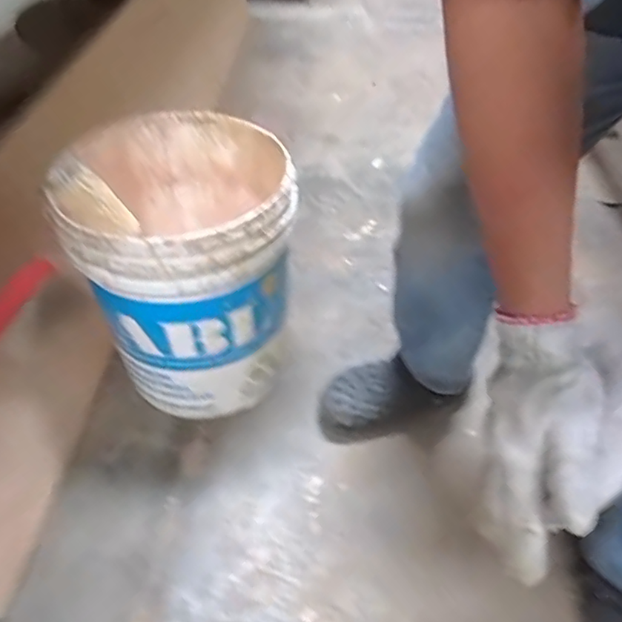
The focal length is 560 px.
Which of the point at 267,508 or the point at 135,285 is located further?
the point at 267,508

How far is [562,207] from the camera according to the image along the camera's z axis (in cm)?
34.5

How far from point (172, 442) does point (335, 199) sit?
0.688 m

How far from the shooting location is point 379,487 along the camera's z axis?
828mm

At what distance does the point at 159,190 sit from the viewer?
882 mm

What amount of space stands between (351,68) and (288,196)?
4.205ft

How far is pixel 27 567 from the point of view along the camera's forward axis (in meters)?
0.709

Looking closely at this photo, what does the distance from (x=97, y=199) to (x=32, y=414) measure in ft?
1.013

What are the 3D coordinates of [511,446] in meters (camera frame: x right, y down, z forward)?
(0.134, 0.091, 0.368)

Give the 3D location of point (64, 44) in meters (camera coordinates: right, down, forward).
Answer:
(-0.641, -0.693, 1.520)

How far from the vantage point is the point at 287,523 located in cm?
76.5

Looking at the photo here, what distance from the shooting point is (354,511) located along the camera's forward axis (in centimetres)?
79.2

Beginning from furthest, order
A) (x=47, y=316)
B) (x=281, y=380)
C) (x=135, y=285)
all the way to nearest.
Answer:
(x=281, y=380)
(x=47, y=316)
(x=135, y=285)

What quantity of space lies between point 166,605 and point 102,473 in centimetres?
21.3

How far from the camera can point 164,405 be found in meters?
0.862

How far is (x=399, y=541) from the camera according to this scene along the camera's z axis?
765mm

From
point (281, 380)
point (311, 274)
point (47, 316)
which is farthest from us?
point (311, 274)

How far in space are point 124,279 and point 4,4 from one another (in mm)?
2115

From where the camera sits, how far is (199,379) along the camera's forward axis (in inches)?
32.90

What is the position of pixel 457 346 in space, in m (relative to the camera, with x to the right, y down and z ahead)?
(0.188, 0.046, 0.713)

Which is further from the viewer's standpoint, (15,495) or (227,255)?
(15,495)

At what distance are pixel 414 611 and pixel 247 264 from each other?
484mm

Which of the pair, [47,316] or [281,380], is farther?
[281,380]
